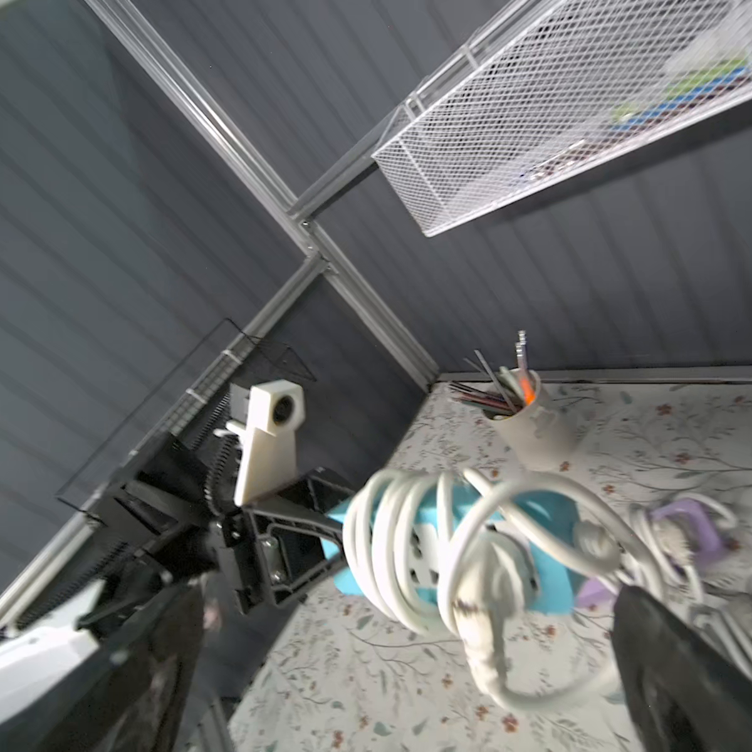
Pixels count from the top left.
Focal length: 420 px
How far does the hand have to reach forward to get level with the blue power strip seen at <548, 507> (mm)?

roughly 75 mm

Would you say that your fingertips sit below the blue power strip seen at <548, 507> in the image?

yes

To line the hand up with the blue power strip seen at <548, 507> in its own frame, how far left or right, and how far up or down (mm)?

right: 58 mm and down: 43 mm

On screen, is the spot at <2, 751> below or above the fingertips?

below

